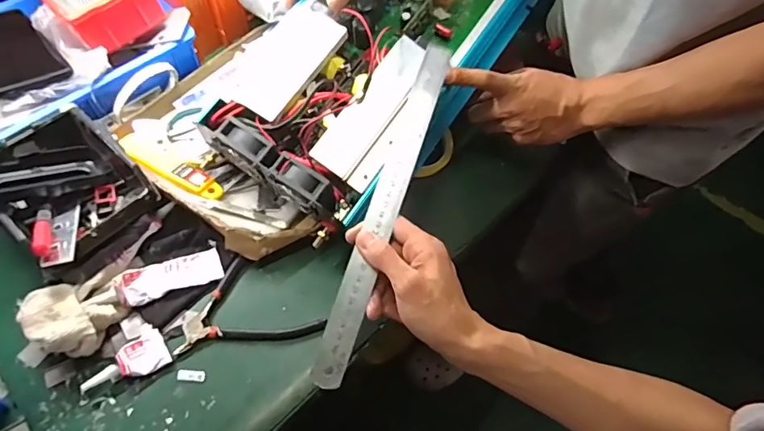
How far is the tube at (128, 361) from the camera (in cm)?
44.7
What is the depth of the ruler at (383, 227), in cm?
43.2
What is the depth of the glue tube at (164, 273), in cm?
49.3
